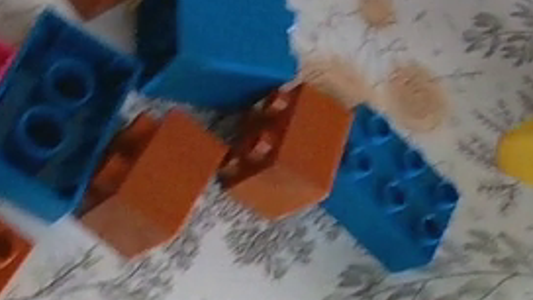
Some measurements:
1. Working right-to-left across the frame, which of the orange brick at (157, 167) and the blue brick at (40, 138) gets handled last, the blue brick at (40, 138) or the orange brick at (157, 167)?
the blue brick
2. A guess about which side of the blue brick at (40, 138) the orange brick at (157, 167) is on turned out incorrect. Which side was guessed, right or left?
left
